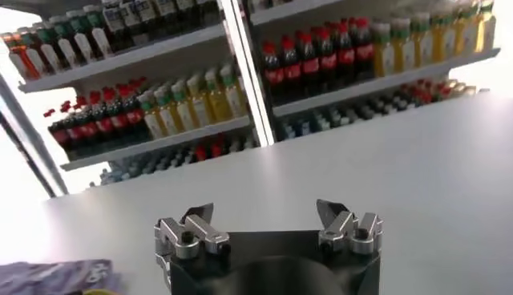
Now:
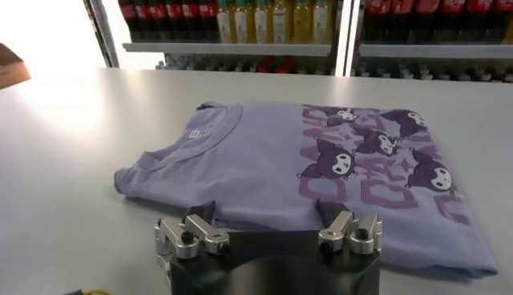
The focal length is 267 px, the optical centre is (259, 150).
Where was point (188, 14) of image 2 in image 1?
[118, 123]
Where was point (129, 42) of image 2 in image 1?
[67, 162]
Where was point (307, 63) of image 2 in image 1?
[238, 133]
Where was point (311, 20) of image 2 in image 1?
[226, 100]
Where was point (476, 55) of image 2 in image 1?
[361, 92]
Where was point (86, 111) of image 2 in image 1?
[17, 255]
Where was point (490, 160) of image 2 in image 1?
[344, 194]
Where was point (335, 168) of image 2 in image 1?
hidden
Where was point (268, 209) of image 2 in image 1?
out of view
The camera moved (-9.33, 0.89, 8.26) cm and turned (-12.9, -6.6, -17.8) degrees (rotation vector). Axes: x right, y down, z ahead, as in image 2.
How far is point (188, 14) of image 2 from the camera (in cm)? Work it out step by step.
In image 1: (118, 123)
Lens distortion: small
Without the rotation = (118, 123) rotated by (12.9, 6.6, 17.8) degrees = (171, 25)
Shift in x = 171 - 188 = -17 px
Pixels from centre = 171 - 259 = -88 px
Depth = (focal length × move right - pixels from centre × move ahead) / shift = (267 × (-9.33) - (-88) × 8.26) / (-17) = (-2491.11 - (-726.88)) / (-17) = -1764.23 / (-17) = 103.8 cm
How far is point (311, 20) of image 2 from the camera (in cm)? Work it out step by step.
In image 1: (226, 100)
Lens distortion: small
Without the rotation = (226, 100) rotated by (12.9, 6.6, 17.8) degrees = (283, 32)
Shift in x = 283 - 311 = -28 px
Pixels from centre = 283 - 259 = 24 px
Depth = (focal length × move right - pixels from centre × move ahead) / shift = (267 × (-9.33) - 24 × 8.26) / (-28) = (-2491.11 - 198.24) / (-28) = -2689.35 / (-28) = 96.0 cm
